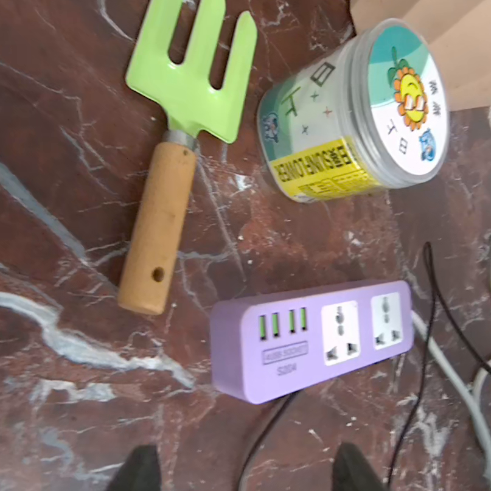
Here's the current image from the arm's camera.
**Question:** Do you know how wide the long purple power strip at 313,340 is? Answer in a sentence.
**Answer:** The estimated width of the long purple power strip at 313,340 is 5.2 cm.

